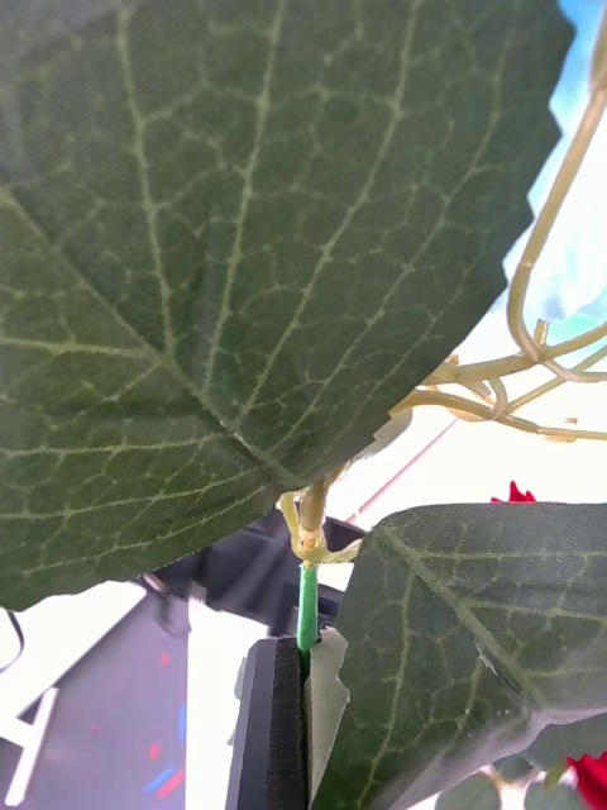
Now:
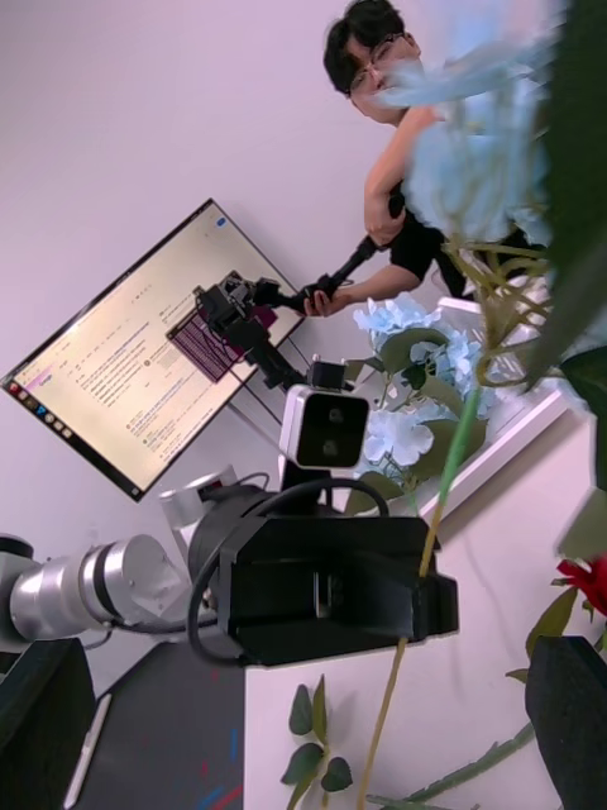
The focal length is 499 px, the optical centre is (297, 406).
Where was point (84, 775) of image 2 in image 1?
[30, 771]
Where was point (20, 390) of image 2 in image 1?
out of view
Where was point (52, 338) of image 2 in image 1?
out of view
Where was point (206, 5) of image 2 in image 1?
out of view
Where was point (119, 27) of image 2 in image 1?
out of view
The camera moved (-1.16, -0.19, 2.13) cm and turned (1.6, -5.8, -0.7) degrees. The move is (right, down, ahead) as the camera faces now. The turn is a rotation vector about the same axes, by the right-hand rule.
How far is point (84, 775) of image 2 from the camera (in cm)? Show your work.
In image 1: (30, 771)
Lens distortion: small
Without the rotation = (30, 771) rotated by (-1.6, 5.8, 0.7) degrees = (83, 772)
Shift in y = 772 − 775 = -3 px, too small to triangulate
Estimated depth ≈ 245.1 cm
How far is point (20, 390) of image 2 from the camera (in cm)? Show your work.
In image 1: out of view, so can't triangulate
Estimated depth ≈ 175.2 cm
